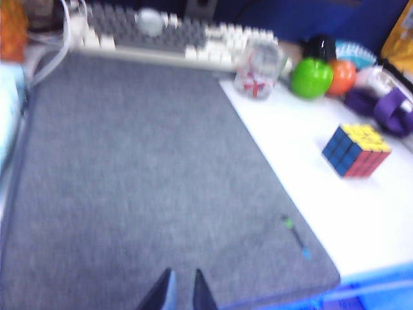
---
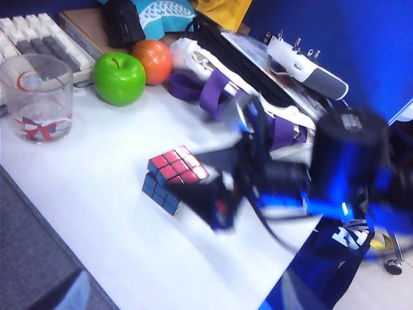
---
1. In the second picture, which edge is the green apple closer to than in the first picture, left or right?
left
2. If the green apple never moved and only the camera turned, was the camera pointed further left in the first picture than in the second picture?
yes
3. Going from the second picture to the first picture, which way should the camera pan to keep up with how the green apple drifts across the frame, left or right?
right
